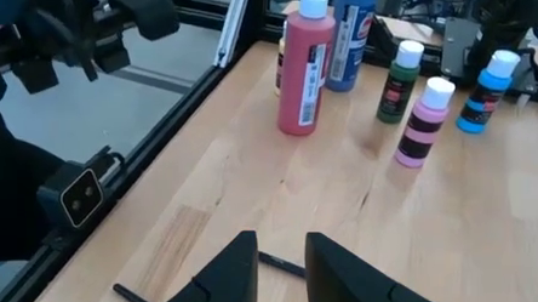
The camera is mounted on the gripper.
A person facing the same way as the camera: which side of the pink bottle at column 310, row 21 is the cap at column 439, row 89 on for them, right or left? Right.
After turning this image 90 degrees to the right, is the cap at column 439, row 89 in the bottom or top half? Bottom.
